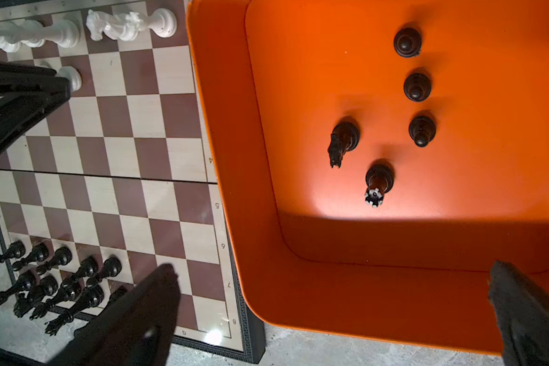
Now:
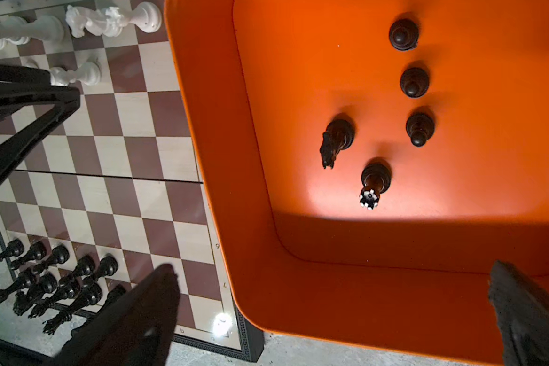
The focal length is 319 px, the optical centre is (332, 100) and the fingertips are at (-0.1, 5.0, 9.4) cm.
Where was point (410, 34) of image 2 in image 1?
[414, 41]
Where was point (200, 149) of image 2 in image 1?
[214, 149]
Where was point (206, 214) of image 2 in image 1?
[213, 213]
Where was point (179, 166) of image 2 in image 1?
[187, 167]
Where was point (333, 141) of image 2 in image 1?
[340, 141]
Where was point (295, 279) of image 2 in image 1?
[300, 278]
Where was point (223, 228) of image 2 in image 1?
[233, 225]
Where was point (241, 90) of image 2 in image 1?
[250, 94]
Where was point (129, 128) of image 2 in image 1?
[140, 130]
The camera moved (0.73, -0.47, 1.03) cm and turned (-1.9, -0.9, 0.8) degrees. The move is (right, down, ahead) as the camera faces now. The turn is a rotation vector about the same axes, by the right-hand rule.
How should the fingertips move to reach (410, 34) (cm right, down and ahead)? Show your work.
In image 1: (414, 41)
Lens distortion: small
With the camera's turn undone = (414, 41) rotated by (1.9, 0.9, -0.8) degrees = (419, 29)
Shift in x = 419 - 410 = 9 px, too small to triangulate
Depth ~ 16.2 cm
Right of the camera ~ 3.9 cm
Down from the camera ~ -3.2 cm
Offset = (right, down, depth) - fingertips = (3.9, -3.2, 16.2) - (-0.1, 5.0, 9.4) = (4.0, -8.2, 6.8) cm
Between the fingers? no
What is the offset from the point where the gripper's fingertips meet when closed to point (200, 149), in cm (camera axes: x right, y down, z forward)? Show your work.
In image 1: (214, 149)
Lens distortion: small
With the camera's turn undone = (214, 149) rotated by (1.9, 0.9, -0.8) degrees = (221, 140)
Shift in x = 221 - 200 = 21 px
Pixels from centre = 221 - 332 = -111 px
Depth = (focal length * move right - pixels from centre * move ahead) / shift = (319 * 0.73 - (-111) * 1.03) / 21 = (232.87 - (-114.33)) / 21 = 347.2 / 21 = 16.5 cm
Right of the camera ~ -6.9 cm
Down from the camera ~ 2.4 cm
Offset = (right, down, depth) - fingertips = (-6.9, 2.4, 16.5) - (-0.1, 5.0, 9.4) = (-6.8, -2.6, 7.1) cm
Between the fingers? no
